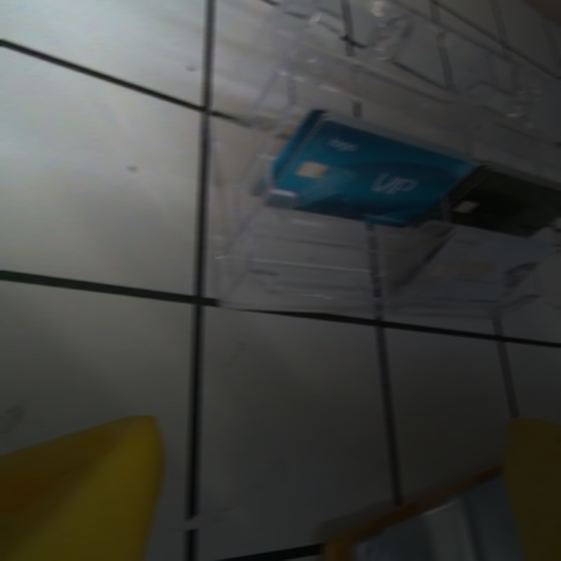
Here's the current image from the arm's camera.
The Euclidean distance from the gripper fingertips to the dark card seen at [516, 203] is 212 millimetres.
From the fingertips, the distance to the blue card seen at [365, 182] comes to 146 millimetres.
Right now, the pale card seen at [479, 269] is 204 millimetres from the gripper tips.
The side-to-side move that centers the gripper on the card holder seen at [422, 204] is 46 millimetres to the right.
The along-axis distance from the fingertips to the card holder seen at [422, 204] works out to 165 millimetres.
